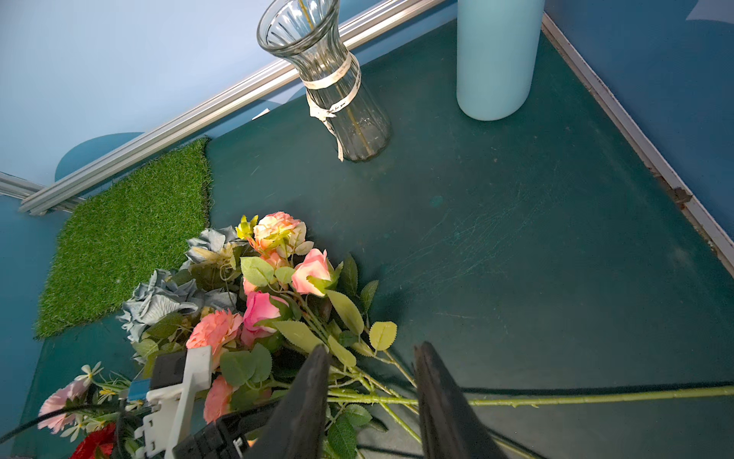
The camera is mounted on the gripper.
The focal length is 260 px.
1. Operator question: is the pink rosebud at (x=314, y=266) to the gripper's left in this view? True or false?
true
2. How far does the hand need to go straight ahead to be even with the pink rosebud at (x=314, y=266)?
That'd be 22.7cm.
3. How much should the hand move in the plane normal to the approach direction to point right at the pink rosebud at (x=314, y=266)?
The alignment correction needed for the pink rosebud at (x=314, y=266) in the end effector's frame is 7.8cm to the left and 12.6cm down.
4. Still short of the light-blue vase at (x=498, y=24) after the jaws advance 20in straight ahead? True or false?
false
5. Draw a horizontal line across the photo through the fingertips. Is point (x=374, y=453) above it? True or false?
False.
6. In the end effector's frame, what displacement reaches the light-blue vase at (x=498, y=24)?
Go 12.9cm to the right, 13.6cm up and 25.9cm forward.
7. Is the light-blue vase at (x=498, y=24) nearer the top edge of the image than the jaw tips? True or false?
True.
